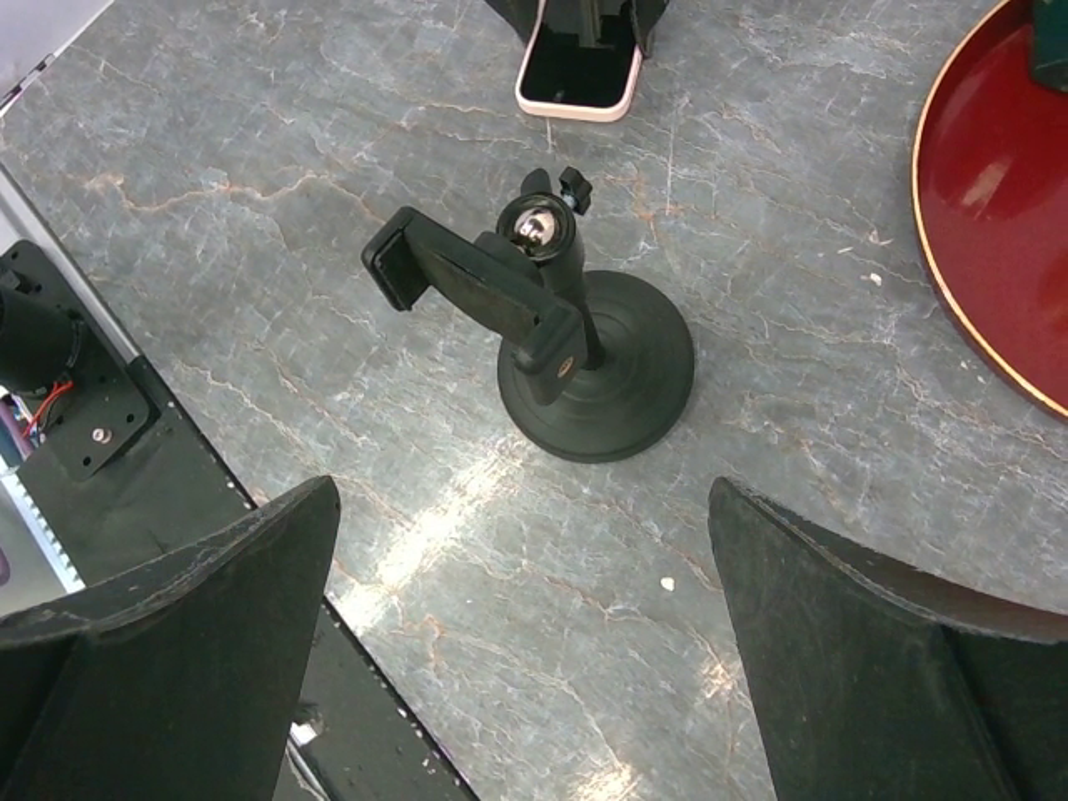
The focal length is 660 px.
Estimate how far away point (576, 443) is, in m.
0.36
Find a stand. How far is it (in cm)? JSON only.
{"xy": [579, 332], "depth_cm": 19.4}
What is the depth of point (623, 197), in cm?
40.3
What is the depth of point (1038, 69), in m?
0.35
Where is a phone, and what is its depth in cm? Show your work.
Position in the image: (579, 70)
Endpoints: (526, 51), (639, 65)
Span in pixels = sqrt((639 - 526)^2 + (65 - 51)^2) = 114 px
Physical span: about 7.5 cm
Distance from the camera = focal length * physical span / span in pixels = 660 * 7.5 / 114 = 43.4 cm
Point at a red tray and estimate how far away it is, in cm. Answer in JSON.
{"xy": [992, 137], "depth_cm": 36.0}
